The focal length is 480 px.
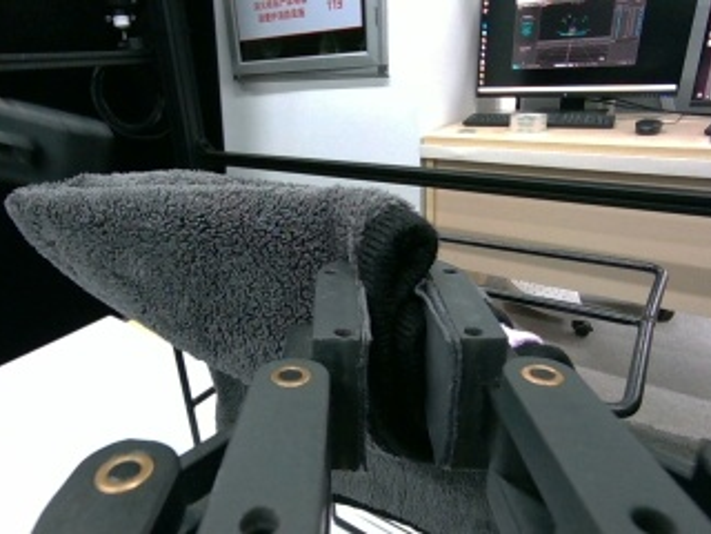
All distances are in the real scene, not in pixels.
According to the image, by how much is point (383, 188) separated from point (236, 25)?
795 mm

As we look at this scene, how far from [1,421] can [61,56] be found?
116.6cm

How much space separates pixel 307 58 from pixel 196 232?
1.586 meters

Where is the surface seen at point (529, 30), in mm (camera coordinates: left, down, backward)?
(-562, -764, -1562)

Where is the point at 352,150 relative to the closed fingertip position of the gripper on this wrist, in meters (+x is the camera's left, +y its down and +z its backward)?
(0.017, -0.392, -1.486)

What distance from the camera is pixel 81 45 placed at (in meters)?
1.388

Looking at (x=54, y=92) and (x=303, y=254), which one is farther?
(x=54, y=92)

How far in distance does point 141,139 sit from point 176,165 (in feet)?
0.453

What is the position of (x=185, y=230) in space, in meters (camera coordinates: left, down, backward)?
(0.038, -0.008, -0.108)

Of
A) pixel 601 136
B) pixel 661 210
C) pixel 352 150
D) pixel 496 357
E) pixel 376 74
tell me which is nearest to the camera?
pixel 496 357

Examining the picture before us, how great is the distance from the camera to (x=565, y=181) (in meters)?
0.978

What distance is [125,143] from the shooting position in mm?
1548

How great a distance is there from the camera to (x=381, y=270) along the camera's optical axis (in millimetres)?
89

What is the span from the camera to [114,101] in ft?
4.918

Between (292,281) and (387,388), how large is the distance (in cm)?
3.0

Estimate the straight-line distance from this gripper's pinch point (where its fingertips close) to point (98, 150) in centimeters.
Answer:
12.4

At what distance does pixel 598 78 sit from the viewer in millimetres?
1496

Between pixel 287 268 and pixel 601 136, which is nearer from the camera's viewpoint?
pixel 287 268

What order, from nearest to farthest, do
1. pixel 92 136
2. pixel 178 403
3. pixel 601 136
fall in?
pixel 92 136, pixel 178 403, pixel 601 136

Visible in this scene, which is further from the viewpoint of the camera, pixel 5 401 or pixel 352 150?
pixel 352 150

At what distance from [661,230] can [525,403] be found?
4.463 ft

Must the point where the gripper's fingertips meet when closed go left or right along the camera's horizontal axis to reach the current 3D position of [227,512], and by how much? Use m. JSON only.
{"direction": "left", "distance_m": 0.018}

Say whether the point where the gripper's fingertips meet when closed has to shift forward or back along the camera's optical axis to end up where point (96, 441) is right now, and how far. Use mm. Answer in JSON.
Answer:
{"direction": "forward", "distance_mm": 382}

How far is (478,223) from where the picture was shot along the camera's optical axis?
148.5 centimetres

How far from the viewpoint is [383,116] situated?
1.495 metres

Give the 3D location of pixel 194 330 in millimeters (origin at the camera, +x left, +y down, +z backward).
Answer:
(40, 16, -120)

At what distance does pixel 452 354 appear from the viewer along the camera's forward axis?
0.075 m
